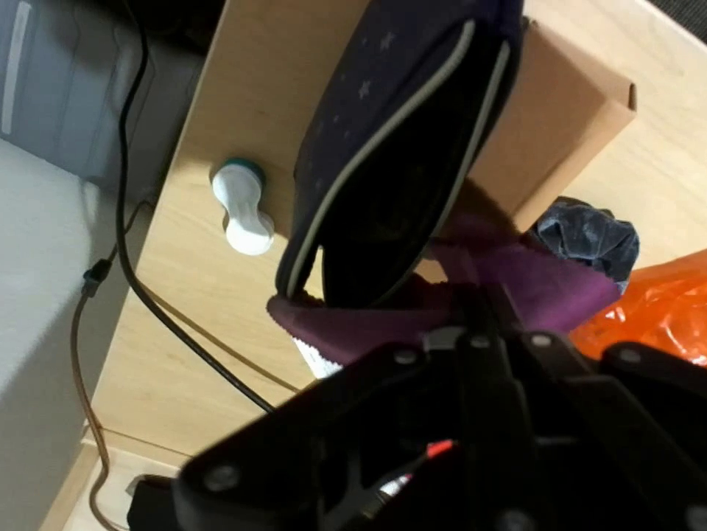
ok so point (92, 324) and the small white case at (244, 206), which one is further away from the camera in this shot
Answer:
point (92, 324)
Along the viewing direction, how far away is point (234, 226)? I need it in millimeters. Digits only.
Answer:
349
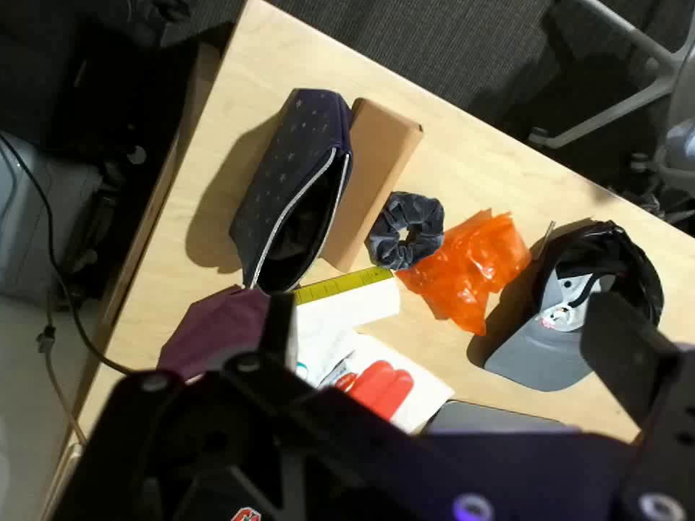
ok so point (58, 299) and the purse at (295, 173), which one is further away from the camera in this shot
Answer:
point (58, 299)
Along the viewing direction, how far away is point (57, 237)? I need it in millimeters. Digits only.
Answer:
1087
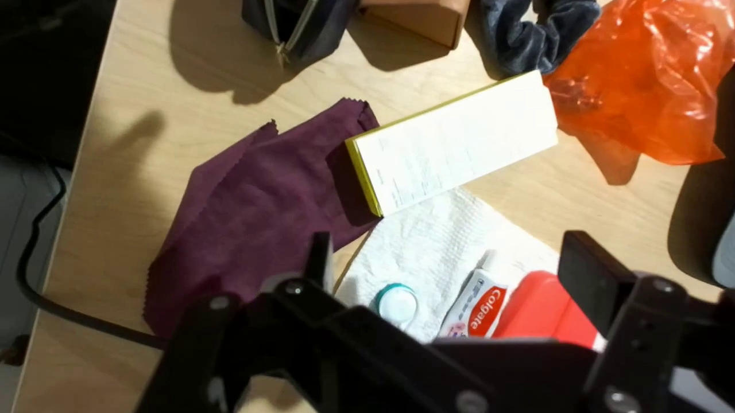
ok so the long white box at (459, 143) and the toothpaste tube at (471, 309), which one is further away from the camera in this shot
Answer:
toothpaste tube
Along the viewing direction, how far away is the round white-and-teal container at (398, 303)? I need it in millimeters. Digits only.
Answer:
302
